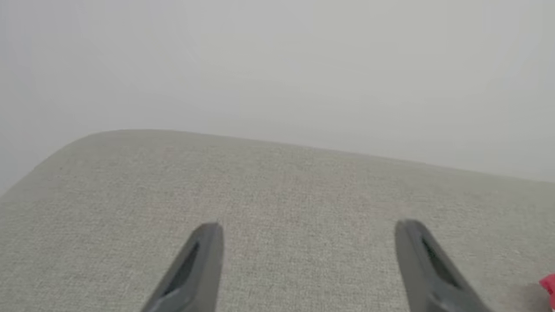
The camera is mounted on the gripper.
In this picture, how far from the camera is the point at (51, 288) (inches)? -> 11.6 in
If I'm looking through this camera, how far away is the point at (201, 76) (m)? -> 0.628 m
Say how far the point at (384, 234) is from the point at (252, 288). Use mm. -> 122 mm
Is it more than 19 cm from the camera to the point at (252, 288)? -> Yes
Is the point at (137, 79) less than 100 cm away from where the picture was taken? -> Yes
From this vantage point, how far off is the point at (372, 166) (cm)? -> 46.3 cm
